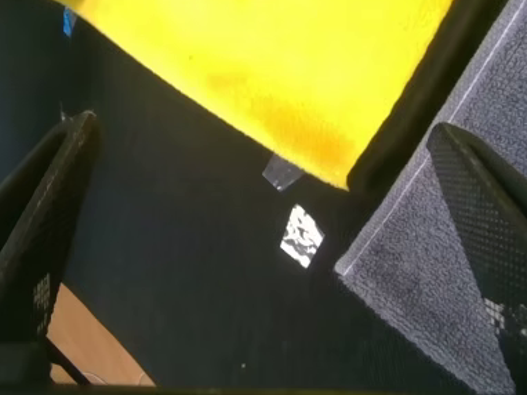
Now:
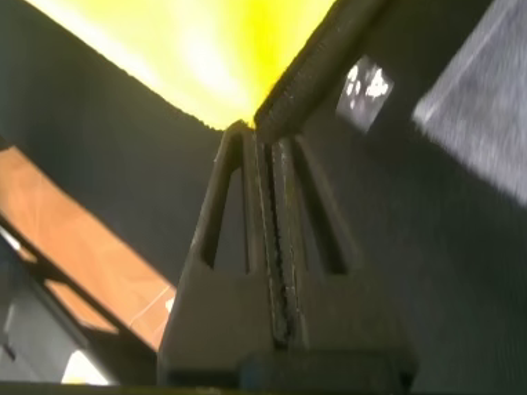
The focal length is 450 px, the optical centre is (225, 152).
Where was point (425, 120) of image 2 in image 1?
[344, 274]
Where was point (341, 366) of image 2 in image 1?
on the gripper
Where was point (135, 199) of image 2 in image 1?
[119, 296]
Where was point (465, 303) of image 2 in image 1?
out of view
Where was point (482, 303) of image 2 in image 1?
out of view
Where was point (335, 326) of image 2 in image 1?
on the gripper
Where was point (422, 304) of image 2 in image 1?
out of view
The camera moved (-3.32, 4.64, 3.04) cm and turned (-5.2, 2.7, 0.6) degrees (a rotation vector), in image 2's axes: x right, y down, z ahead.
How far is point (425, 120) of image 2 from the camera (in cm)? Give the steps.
Same point in image 1: (344, 274)
Lens distortion: small
With the camera's turn undone = (344, 274) rotated by (5.2, -2.7, -0.6) degrees = (320, 229)
Parallax in y = 229 - 120 = 109 px
Pixels from centre = 229 - 152 = 77 px
Depth = (focal length · move down - pixels from centre · move ahead) / parallax = (450 · 4.64 - 77 · 3.04) / 109 = (2088 - 234.08) / 109 = 1853.92 / 109 = 17.0 cm
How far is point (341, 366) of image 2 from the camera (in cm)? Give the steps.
Same point in image 1: it moves with the camera, so can't triangulate
Depth by eye ≈ 6.8 cm
